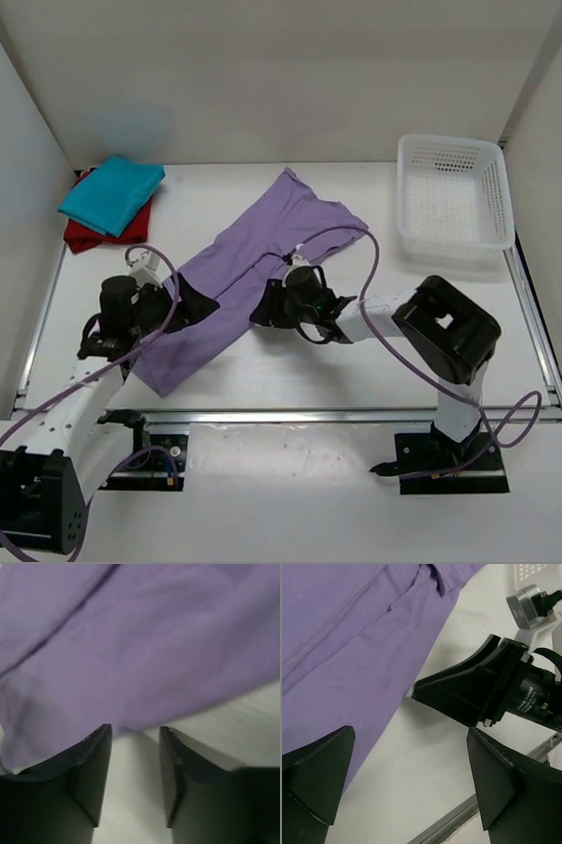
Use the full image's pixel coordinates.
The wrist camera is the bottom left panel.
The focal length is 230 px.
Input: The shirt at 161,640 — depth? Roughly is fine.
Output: 6 in.
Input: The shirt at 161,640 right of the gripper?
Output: Yep.
